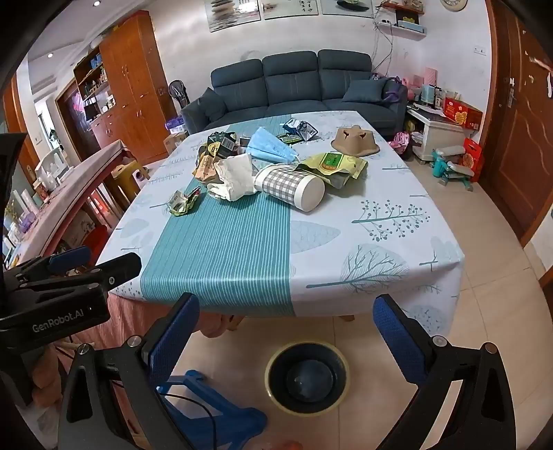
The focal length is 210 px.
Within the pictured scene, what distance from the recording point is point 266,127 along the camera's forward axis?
0.688m

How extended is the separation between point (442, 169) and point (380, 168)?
1722 mm

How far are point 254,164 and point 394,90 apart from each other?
206.9cm

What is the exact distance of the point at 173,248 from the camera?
1.140 ft

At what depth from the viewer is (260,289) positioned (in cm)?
28.5

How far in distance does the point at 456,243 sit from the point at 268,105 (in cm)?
252.3

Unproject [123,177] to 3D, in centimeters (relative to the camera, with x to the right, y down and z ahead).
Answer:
(-148.0, -54.9, 147.4)

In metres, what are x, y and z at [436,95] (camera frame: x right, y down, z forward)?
(1.725, -1.604, 1.509)

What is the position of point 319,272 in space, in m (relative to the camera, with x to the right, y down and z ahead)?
(0.047, 0.049, 0.279)

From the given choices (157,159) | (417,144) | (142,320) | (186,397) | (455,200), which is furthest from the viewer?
(157,159)

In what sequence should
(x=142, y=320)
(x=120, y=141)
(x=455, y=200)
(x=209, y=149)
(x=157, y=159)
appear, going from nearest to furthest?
(x=142, y=320) → (x=209, y=149) → (x=120, y=141) → (x=455, y=200) → (x=157, y=159)

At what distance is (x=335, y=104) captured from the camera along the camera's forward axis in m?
1.836

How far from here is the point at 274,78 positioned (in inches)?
78.05

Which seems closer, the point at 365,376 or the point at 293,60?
the point at 365,376

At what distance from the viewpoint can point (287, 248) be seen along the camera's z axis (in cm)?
31.2

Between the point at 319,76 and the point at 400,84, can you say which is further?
the point at 319,76

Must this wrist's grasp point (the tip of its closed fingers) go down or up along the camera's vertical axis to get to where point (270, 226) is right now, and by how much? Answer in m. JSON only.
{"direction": "up", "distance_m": 0.053}

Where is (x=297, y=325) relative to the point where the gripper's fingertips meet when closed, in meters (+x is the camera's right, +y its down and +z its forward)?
(0.058, 0.379, 0.805)

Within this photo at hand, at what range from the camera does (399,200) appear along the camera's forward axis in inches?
13.70

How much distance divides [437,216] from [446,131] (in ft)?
6.495

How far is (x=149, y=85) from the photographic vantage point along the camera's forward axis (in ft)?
5.893

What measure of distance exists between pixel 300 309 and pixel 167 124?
9.925 ft

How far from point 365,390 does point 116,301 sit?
3.071ft

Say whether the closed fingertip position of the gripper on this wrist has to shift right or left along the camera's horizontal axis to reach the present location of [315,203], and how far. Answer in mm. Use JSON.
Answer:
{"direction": "right", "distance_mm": 51}

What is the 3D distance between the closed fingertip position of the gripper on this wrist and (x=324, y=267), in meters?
0.162

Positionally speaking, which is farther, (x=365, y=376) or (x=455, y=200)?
(x=455, y=200)

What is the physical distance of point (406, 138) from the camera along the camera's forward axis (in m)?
1.643
